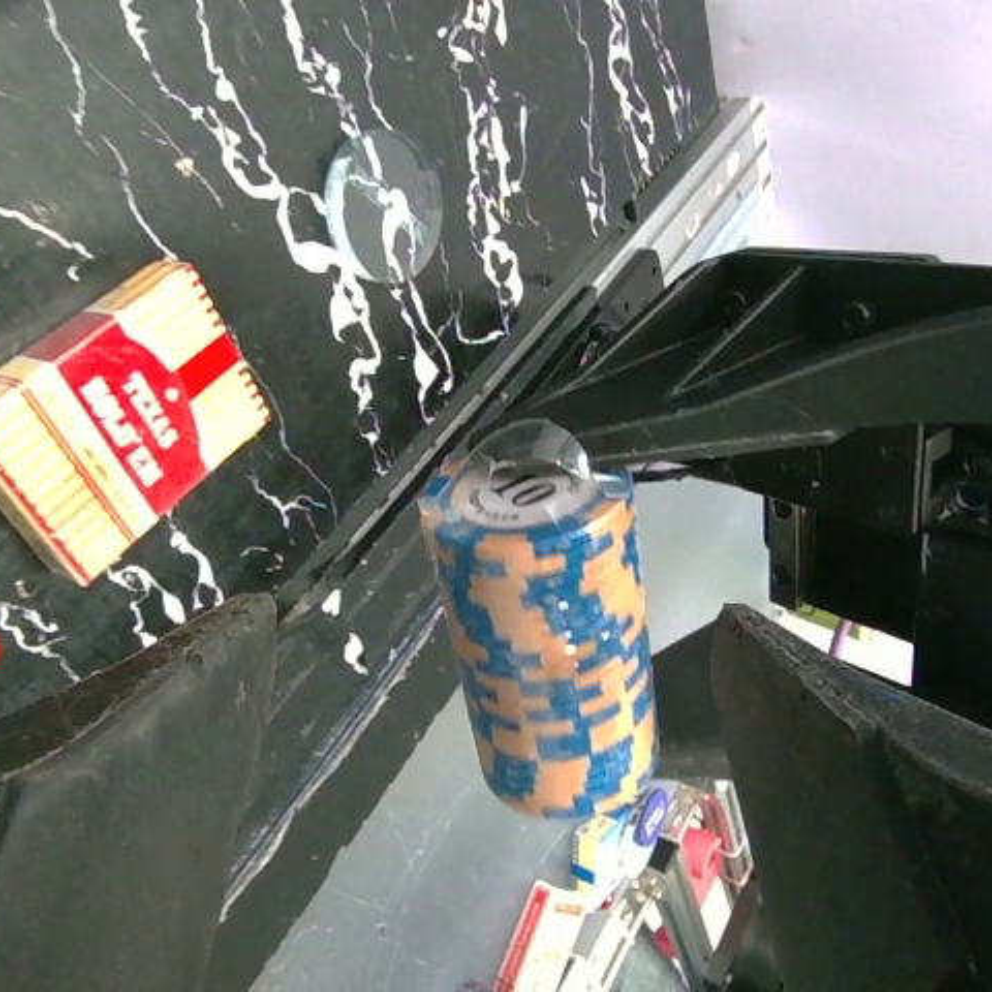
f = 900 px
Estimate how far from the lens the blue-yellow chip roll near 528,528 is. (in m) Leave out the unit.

0.154

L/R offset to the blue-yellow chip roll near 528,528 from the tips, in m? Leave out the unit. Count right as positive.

+0.007

